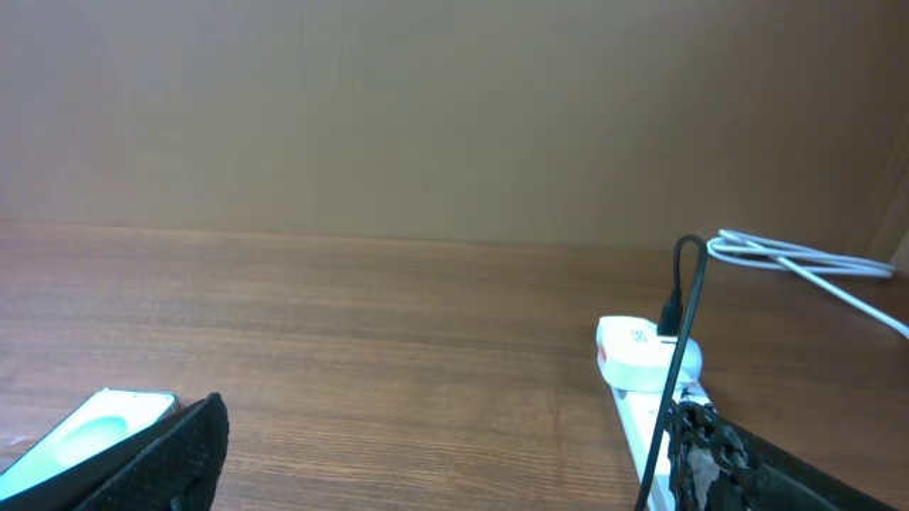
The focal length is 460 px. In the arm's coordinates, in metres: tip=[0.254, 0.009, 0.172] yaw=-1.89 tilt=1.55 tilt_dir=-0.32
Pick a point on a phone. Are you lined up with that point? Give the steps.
Phone: pixel (118, 412)
Where the gripper would land if lowered straight down: below the image
Offset right in the image ≈ -0.237 m
Offset up in the image ≈ 0.176 m
Image right, in the arm's axes = (cos(yaw), sin(yaw)) = (cos(-1.89), sin(-1.89)) = (-0.314, -0.949)
Image up, in the arm's axes = (-sin(yaw), cos(yaw)) = (0.949, -0.314)
Move = offset right · image right + offset up · image up = -0.237 · (-0.314, -0.949) + 0.176 · (0.949, -0.314) = (0.241, 0.170) m
Target = tip + move = (0.254, 0.009) + (0.241, 0.170) = (0.495, 0.179) m
Length of the move = √(0.241² + 0.170²) = 0.295 m
Lined up (within 0.02 m)? 0.295 ≥ 0.02, so no
